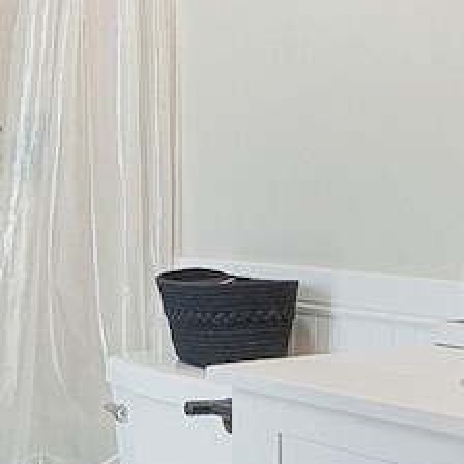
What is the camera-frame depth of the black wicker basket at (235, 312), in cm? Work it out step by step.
Edges: (163, 314), (296, 314)
Real size across the line of sight ≈ 21.8 cm
Size in the image = 296 − 163 = 133 px
Focal length ≈ 1210 px
Distance = focal length × real size ÷ size in the image = 1210 × 21.8 ÷ 133 = 198.3 cm
